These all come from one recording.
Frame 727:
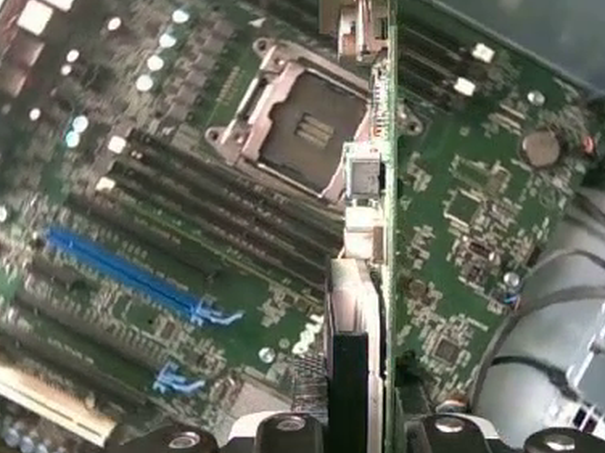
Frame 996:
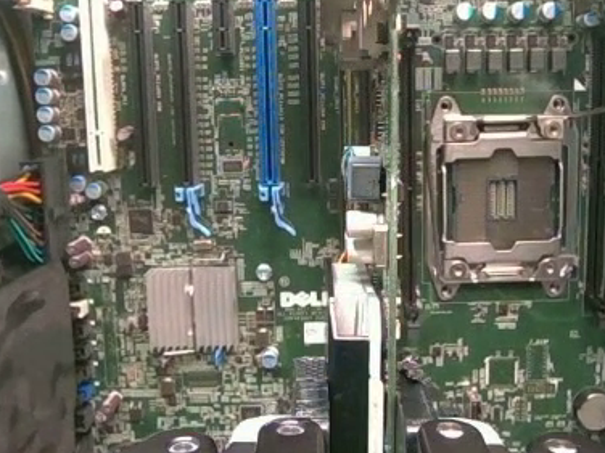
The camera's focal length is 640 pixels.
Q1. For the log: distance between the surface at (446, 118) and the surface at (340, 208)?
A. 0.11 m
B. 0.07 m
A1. B. 0.07 m

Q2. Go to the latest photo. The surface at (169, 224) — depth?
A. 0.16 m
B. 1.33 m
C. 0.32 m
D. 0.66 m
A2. C. 0.32 m

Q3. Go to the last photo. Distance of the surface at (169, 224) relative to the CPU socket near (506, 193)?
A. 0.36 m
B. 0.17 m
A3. B. 0.17 m

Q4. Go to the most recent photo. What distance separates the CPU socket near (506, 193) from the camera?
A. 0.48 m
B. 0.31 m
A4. B. 0.31 m

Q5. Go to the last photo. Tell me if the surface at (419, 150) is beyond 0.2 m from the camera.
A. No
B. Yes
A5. B. Yes

